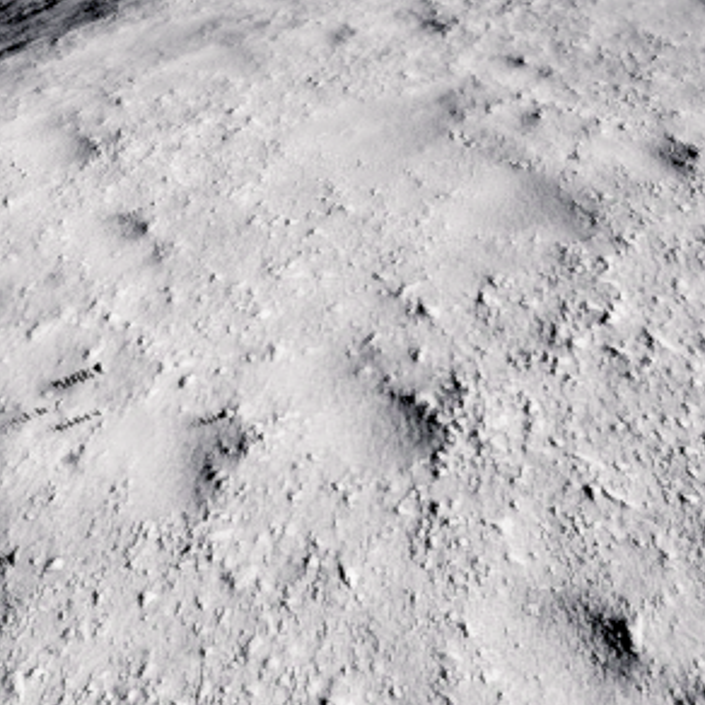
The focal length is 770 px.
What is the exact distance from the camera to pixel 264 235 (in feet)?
18.1

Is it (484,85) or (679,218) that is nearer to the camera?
(679,218)

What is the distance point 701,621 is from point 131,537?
255cm

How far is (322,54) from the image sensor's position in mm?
7858

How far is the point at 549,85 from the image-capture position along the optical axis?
689cm

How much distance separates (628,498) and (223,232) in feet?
11.0

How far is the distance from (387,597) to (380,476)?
0.63 m

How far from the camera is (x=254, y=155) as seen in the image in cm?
640

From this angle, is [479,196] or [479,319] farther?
[479,196]

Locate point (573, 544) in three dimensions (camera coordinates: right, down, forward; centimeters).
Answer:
(98, 83, 350)

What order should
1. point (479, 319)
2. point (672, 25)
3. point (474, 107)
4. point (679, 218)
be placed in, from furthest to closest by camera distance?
point (672, 25)
point (474, 107)
point (679, 218)
point (479, 319)

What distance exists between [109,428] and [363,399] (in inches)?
55.1

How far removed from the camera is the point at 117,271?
5.38 metres

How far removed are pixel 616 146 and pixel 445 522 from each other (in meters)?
3.71

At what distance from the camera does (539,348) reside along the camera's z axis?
14.3ft

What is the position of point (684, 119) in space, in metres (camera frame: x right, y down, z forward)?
(2.77, -1.96, 6.16)

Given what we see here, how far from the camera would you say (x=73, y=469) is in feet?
13.7

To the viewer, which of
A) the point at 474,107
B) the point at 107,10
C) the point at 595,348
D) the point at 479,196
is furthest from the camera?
the point at 107,10

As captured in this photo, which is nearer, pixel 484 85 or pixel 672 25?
pixel 484 85

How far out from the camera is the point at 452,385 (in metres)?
4.26

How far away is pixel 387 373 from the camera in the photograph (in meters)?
4.39

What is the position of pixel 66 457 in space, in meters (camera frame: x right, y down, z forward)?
(-1.51, 0.53, 4.25)

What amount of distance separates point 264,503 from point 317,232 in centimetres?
225
